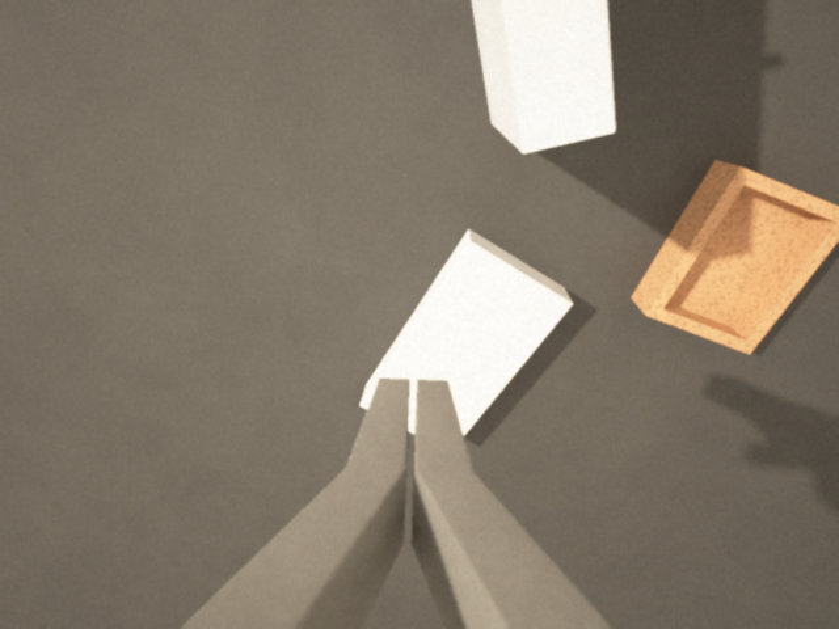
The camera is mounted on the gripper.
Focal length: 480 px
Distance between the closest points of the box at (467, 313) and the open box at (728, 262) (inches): 1.5
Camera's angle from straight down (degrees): 25
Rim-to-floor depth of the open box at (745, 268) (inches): 0.7
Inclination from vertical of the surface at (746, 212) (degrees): 90
